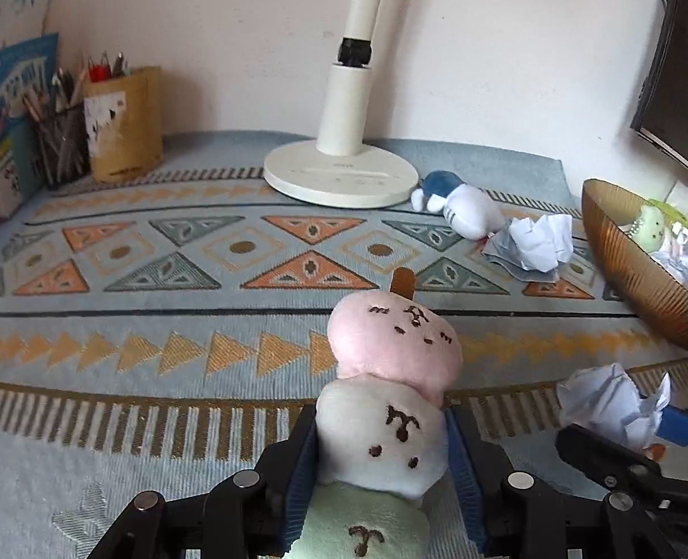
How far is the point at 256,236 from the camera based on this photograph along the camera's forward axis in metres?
0.254

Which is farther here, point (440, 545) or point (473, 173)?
point (473, 173)

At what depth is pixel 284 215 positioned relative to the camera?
0.928ft

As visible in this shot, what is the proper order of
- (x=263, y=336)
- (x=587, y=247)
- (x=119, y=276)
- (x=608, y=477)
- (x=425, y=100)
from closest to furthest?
(x=608, y=477) → (x=263, y=336) → (x=119, y=276) → (x=587, y=247) → (x=425, y=100)

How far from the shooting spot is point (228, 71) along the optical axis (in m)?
0.355

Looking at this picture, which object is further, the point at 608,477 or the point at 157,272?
the point at 157,272

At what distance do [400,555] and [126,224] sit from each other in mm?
303

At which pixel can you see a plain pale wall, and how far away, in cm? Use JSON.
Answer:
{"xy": [499, 60], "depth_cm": 35.8}

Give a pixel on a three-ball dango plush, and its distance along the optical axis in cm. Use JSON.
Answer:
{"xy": [386, 439], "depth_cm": 9.6}

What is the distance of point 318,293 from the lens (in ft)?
0.698

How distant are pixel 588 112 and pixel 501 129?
16.2 centimetres

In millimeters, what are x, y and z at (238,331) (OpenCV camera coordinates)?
(-58, 27, 182)

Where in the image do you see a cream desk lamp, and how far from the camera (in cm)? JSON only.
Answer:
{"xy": [343, 170], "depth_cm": 32.9}

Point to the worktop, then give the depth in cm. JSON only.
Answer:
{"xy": [103, 456], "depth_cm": 11.4}

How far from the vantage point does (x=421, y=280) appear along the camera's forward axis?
0.234m

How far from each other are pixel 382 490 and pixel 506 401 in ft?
0.335

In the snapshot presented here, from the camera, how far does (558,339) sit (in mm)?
204

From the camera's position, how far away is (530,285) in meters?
0.249

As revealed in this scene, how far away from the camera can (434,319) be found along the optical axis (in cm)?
13.0

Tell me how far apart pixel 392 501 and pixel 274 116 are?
1.401 feet

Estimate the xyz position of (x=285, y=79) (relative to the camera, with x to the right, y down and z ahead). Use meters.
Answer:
(-0.076, -0.245, 0.371)
